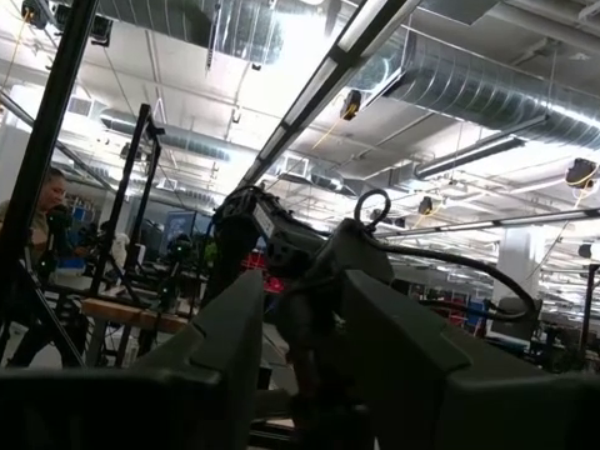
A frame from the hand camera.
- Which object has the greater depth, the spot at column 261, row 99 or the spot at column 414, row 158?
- The spot at column 414, row 158 is further.
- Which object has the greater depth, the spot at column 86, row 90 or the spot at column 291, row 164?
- The spot at column 291, row 164 is further.
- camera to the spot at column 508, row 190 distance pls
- Estimated at 492 centimeters.
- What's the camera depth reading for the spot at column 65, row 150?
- Somewhere near 477 centimeters.
